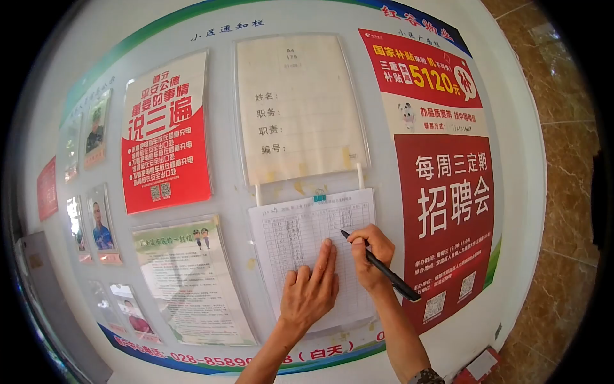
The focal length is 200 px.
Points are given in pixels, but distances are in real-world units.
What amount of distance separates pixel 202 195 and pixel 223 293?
18.5cm

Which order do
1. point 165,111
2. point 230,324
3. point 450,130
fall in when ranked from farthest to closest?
point 450,130 → point 230,324 → point 165,111

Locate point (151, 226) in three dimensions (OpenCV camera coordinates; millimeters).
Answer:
(-291, 51, 281)

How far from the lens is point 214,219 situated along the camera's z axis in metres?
0.300

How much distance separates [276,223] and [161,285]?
0.281m

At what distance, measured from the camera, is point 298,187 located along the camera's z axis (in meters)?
0.323

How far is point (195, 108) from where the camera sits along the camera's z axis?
0.274 m

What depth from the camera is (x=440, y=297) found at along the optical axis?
387 mm

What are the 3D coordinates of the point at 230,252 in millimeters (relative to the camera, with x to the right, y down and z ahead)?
(-134, 93, 318)

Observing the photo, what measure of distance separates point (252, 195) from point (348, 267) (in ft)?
0.700

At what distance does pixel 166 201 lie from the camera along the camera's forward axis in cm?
28.5

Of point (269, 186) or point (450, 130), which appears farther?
point (450, 130)

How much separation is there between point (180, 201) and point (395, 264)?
43.0 centimetres

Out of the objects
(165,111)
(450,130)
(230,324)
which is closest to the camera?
(165,111)

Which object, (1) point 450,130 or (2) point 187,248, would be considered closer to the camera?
(2) point 187,248

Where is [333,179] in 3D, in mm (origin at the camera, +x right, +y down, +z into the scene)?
(46, -33, 329)

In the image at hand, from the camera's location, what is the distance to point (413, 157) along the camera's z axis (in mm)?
347

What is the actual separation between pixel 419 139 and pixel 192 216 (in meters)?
0.460

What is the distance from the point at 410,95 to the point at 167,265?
60.7cm

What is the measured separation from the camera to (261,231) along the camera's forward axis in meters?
0.309

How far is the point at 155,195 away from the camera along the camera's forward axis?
0.278 meters

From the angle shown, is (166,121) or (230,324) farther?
(230,324)

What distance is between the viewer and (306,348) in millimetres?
353
